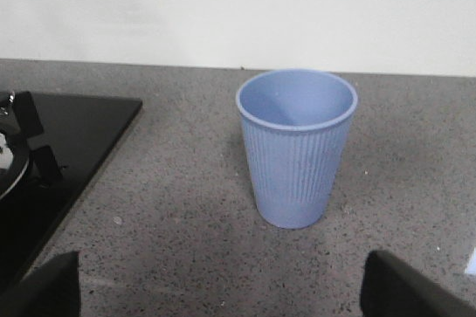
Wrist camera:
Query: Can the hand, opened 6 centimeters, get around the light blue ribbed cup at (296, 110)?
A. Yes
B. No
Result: B.
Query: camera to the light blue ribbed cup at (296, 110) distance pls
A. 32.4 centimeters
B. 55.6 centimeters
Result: A.
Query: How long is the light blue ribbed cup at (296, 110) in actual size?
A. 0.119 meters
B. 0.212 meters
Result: A.
